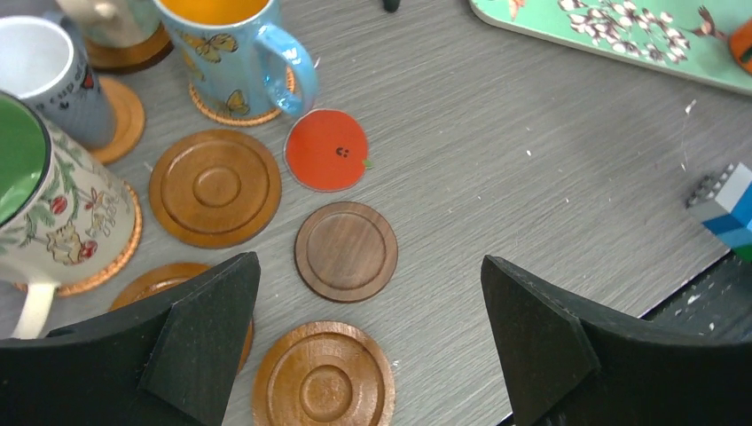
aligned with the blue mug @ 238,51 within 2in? No.
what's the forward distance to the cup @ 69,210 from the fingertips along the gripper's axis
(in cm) Around 7cm forward.
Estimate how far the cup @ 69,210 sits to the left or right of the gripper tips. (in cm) Should be 18cm to the left.
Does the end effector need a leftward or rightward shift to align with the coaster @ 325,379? Left, no doubt.
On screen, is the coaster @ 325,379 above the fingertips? No.
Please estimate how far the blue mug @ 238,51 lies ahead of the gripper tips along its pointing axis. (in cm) Still 18cm.
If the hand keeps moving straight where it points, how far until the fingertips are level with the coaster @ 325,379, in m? About 0.01m along the axis.
